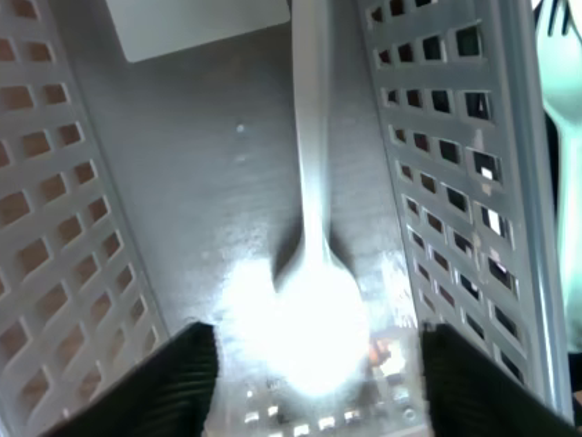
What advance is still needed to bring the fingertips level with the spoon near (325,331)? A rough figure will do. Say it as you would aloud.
Three inches.
